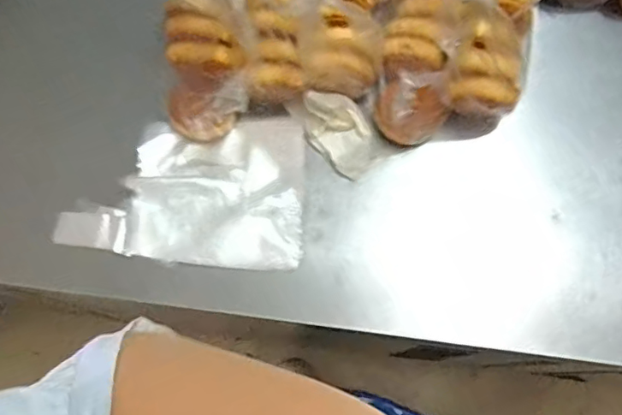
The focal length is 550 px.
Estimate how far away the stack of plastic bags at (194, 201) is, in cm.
61.9
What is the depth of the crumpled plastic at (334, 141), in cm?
63.4
